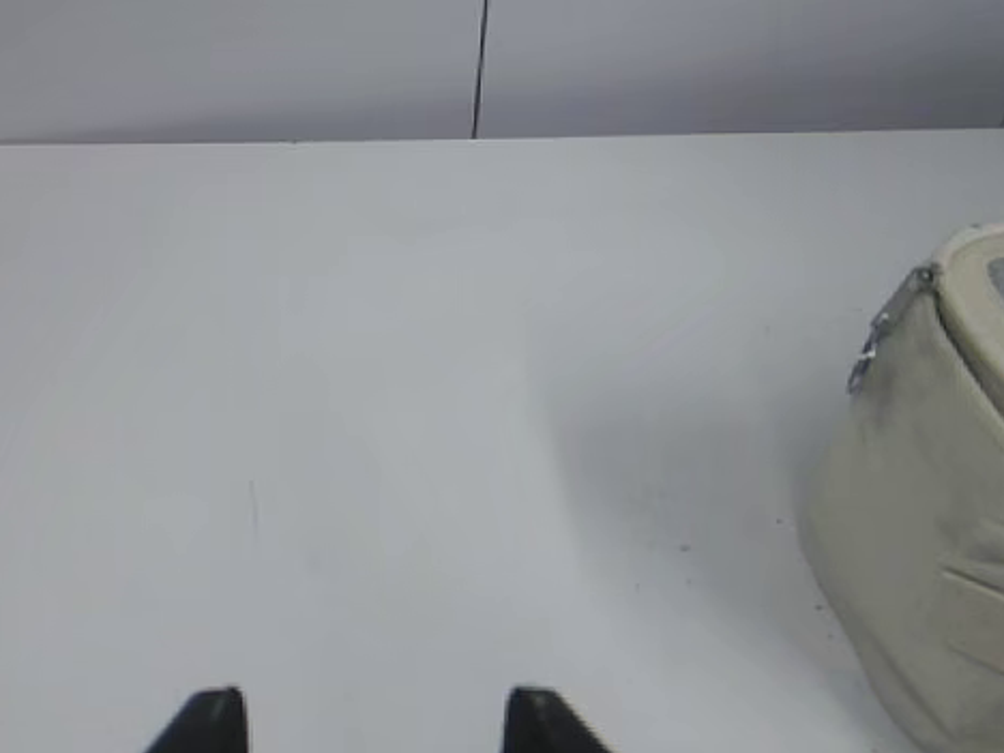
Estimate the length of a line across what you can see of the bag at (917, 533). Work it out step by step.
True size ≈ 17.6 cm
Edge pixels: (917, 267), (917, 743)
Size in the image = 743 - 267 = 476 px
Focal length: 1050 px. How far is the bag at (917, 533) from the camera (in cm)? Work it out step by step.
Distance from the camera = focal length · true size / size in the image = 1050 · 17.6 / 476 = 38.8 cm
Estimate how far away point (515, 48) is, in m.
0.674
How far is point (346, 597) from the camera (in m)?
0.449
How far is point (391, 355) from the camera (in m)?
0.554
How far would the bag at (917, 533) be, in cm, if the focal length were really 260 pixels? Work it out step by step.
Distance from the camera = focal length · true size / size in the image = 260 · 17.6 / 476 = 9.6 cm
